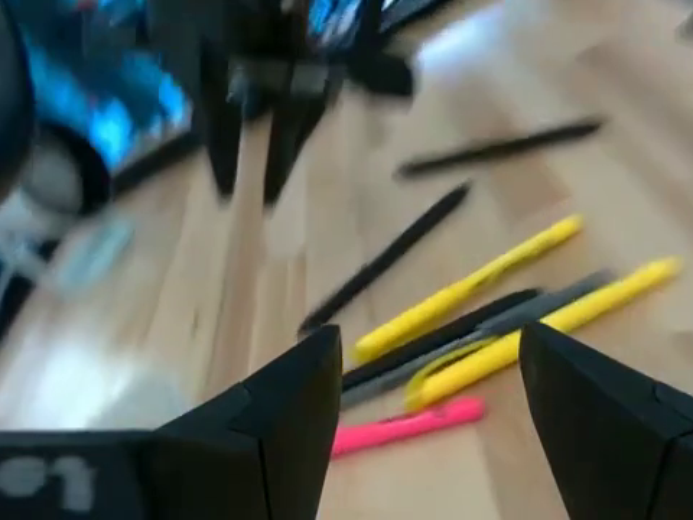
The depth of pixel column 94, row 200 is 51.6 cm.
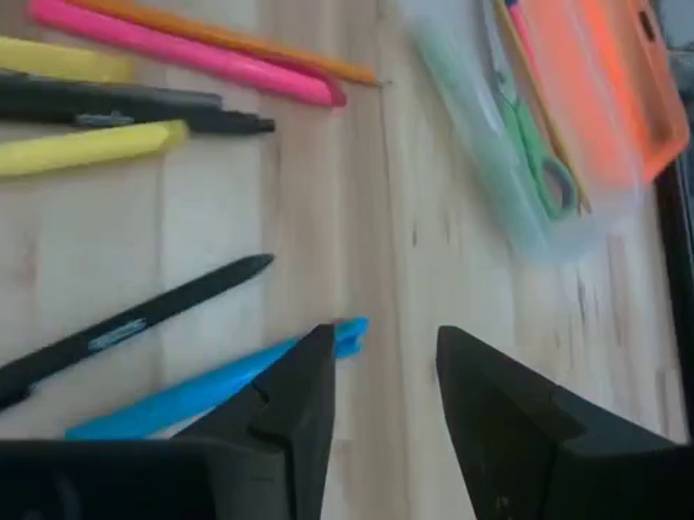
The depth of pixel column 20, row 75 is 16.7 cm.
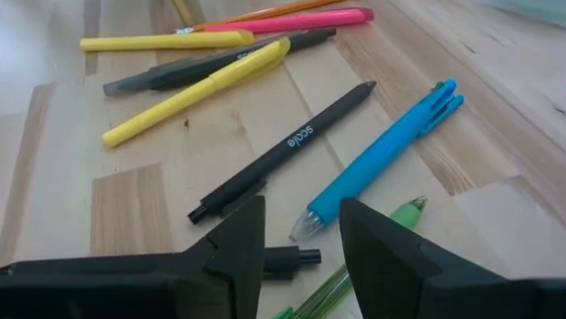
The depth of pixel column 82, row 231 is 15.8 cm.
